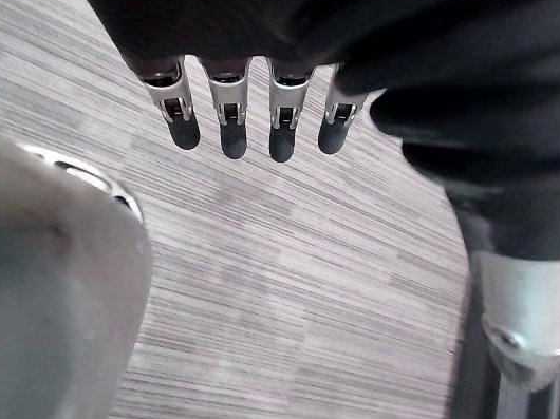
Looking at this photo, what's the depth of the surface at (375, 231)? No need to be exact. Tell me briefly.
Around 778mm.

I want to know how far the surface at (222, 280) is from the camera. No need to be exact. Answer in a sentence.
I'd estimate 610mm.

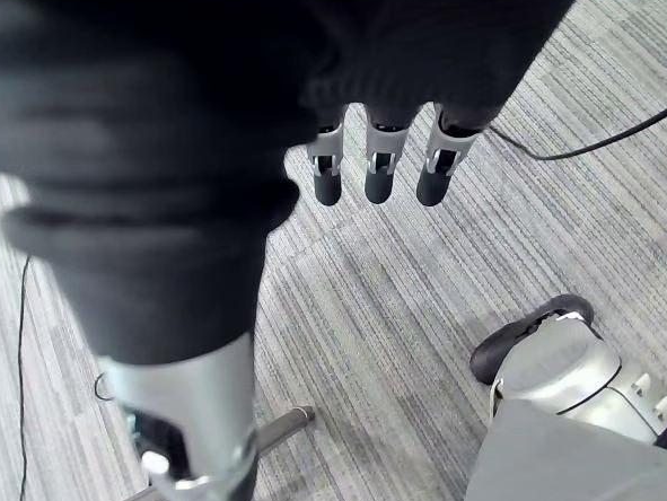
Looking at this photo, what's the depth of the surface at (594, 244)? No need to be exact. Tell me briefly.
Around 518mm.

I want to know how far the surface at (7, 146) is from the camera. No need to be exact. Answer in a sentence.
I'd estimate 70mm.

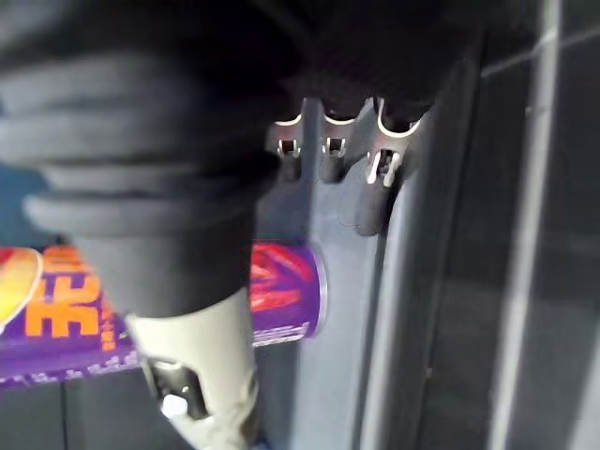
Looking at this photo, what's the depth of the surface at (541, 170)? No need to be exact. Tell me briefly.
Around 373mm.

I want to know how far the surface at (247, 142) is from the camera. No need to be exact. Answer in a sentence.
I'd estimate 56mm.

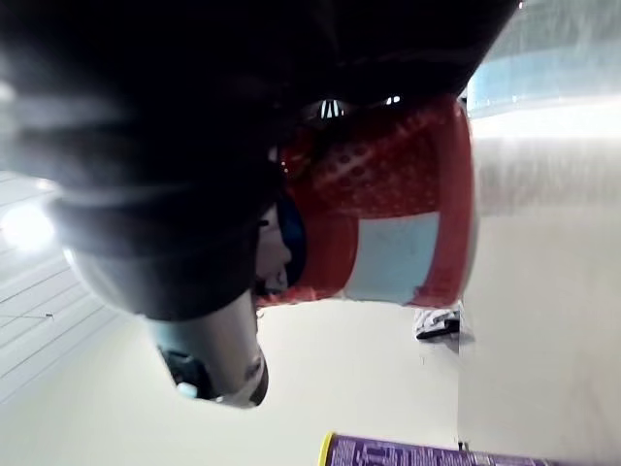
Looking at this photo, what's the depth of the surface at (438, 153)? No need to be exact. Tell me briefly.
Around 84mm.

I want to know how far the surface at (342, 277) is from the camera. No need to be exact. Answer in a sentence.
I'd estimate 95mm.

